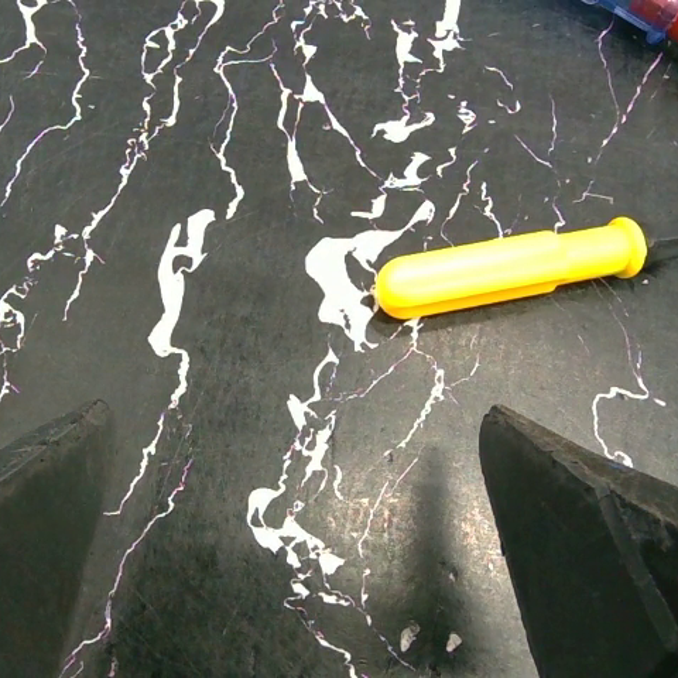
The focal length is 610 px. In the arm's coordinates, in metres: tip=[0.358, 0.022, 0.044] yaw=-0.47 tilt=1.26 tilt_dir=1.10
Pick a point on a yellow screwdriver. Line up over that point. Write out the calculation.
Yellow screwdriver: pixel (465, 276)
Where the gripper would land: (295, 444)
Offset right in the picture ≈ 0.049 m
Offset up in the picture ≈ 0.046 m
Picture right, in the arm's axes = (cos(yaw), sin(yaw)) = (cos(-0.47), sin(-0.47)) = (0.892, -0.453)
Picture up, in the arm's axes = (-sin(yaw), cos(yaw)) = (0.453, 0.892)
Move = offset right × picture right + offset up × picture up = 0.049 × (0.892, -0.453) + 0.046 × (0.453, 0.892) = (0.065, 0.019) m
New position = tip + move = (0.358, 0.022) + (0.065, 0.019) = (0.423, 0.041) m
Distance to move = √(0.065² + 0.019²) = 0.068 m
Lined up to begin with (within 0.02 m)? 0.068 ≥ 0.02, so no
